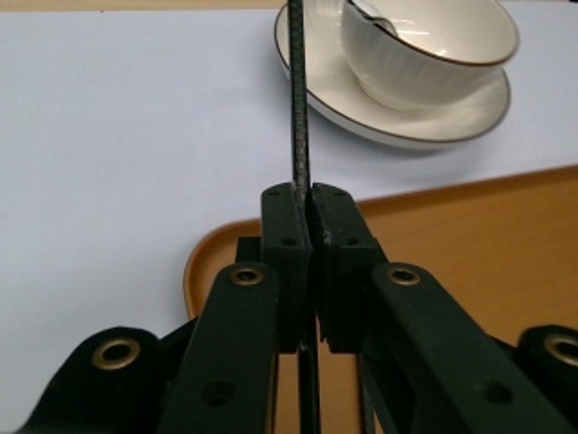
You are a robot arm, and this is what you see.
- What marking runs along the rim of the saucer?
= A thin dark line
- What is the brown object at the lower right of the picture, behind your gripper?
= A brown tray
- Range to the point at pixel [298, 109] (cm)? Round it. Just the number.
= 11
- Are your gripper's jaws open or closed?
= The jaws are closed together around a thin dark strip.
